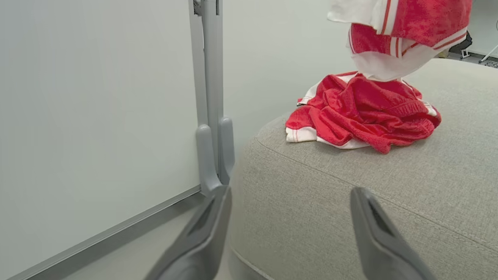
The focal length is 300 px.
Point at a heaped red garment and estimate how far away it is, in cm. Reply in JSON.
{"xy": [375, 112], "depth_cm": 40.1}
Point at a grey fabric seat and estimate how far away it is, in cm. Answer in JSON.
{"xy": [497, 193], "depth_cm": 33.8}
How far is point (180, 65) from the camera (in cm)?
59.5
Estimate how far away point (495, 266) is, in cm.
29.5
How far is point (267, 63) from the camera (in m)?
0.788
